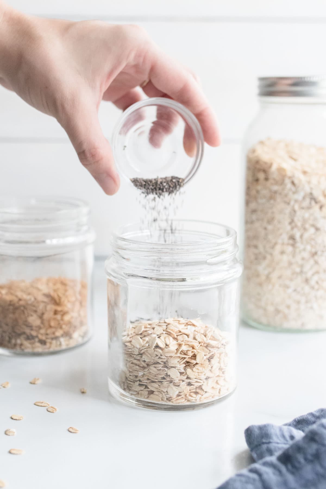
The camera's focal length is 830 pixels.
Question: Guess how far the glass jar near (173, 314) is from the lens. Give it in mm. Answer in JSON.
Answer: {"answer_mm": 522}

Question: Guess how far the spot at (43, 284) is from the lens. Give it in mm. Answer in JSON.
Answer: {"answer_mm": 597}

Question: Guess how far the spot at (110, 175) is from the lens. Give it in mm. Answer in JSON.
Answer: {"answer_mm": 538}

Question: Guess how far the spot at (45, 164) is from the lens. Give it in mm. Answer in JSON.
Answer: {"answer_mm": 780}

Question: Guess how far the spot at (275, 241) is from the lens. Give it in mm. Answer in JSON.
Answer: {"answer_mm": 612}

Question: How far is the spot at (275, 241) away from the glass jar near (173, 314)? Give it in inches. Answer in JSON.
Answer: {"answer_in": 5}

